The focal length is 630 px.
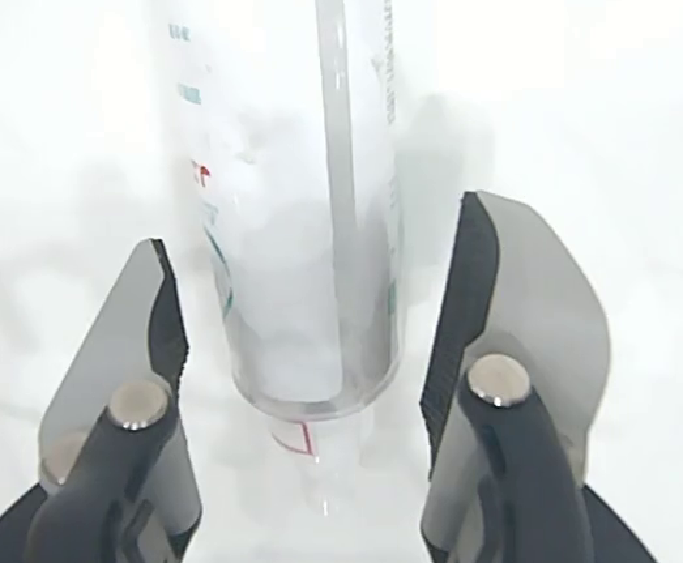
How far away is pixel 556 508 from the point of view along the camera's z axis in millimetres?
75

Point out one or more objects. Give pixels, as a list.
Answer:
- clear plastic bottle [282, 143]

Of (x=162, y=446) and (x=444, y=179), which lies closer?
(x=162, y=446)

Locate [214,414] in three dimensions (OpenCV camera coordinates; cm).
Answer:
(-3.8, 4.1, 19.0)

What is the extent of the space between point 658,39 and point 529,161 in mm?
36

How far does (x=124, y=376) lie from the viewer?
95mm

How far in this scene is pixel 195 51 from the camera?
0.097 m

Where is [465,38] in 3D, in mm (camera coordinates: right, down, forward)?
(25, -48, 124)

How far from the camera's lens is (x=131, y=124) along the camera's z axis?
0.464 ft

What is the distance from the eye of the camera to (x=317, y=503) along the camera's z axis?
0.674 ft

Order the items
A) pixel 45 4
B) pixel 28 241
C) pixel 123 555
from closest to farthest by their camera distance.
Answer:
pixel 123 555
pixel 45 4
pixel 28 241

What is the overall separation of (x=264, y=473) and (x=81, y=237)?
91mm

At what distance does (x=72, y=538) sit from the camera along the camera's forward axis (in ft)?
0.237

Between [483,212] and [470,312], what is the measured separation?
1.9 cm

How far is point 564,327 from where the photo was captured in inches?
3.83

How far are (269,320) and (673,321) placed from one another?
10.4 cm

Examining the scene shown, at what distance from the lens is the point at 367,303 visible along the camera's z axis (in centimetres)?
11.6

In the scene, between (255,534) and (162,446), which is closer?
(162,446)
